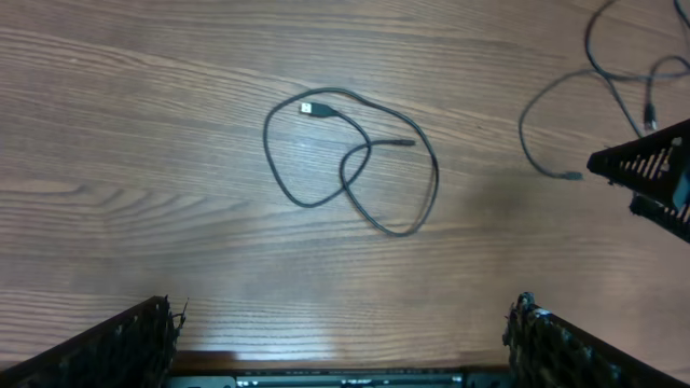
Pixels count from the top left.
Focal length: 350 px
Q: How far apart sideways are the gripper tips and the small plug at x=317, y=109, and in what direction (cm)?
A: Left by 3.7 cm.
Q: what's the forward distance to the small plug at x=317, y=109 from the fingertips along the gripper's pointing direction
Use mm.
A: 381 mm.
